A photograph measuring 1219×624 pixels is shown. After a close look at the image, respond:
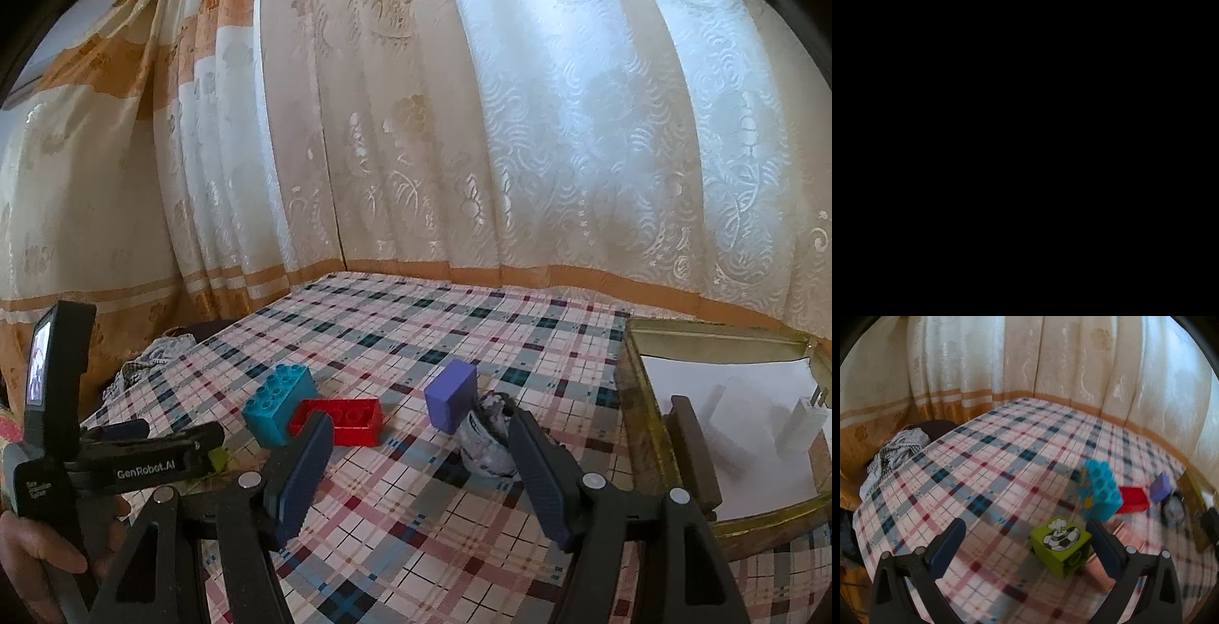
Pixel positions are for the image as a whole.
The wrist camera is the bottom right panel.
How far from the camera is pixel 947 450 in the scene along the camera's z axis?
22.1cm

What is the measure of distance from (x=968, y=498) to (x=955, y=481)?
3.6cm

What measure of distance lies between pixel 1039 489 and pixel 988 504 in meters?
0.063

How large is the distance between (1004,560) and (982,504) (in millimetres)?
66

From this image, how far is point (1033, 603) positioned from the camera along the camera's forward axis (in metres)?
0.087

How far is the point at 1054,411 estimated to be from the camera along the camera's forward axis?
0.373 m

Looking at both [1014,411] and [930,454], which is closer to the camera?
[930,454]

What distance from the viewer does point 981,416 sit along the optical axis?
0.321m

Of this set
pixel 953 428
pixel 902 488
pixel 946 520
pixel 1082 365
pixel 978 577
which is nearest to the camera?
pixel 978 577

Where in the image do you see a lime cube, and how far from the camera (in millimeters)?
(1061, 549), 85 millimeters

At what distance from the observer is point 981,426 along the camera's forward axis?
28.4cm

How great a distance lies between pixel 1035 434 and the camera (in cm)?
26.7

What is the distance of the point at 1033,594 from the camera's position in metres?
0.093

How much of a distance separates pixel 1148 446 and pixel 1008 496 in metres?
0.408

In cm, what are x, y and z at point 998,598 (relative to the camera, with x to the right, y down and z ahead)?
(-2.2, 10.0, 8.8)

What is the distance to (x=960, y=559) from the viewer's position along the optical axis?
10.9 cm

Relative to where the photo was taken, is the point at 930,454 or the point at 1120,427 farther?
the point at 1120,427

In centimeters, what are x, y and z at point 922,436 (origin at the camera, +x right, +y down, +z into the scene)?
(-42.1, -17.0, 46.6)
